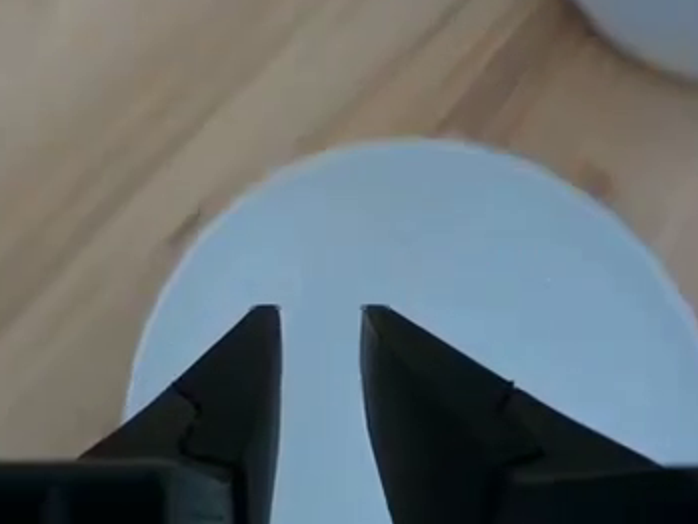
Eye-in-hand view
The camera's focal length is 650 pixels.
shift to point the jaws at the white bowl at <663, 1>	right: 134mm / up: 54mm
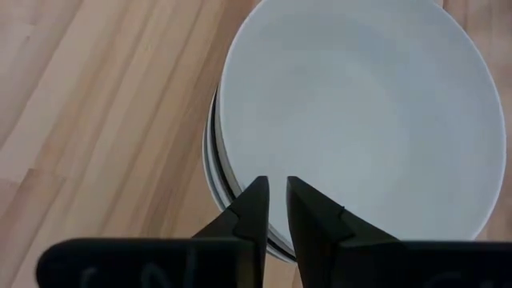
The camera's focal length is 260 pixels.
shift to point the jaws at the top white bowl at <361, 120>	right: 56mm / up: 14mm
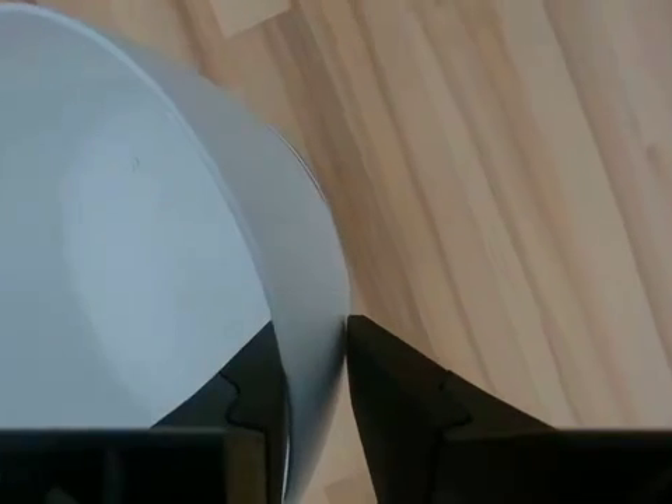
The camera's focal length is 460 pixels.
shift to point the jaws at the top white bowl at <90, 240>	left: 78mm / up: 5mm
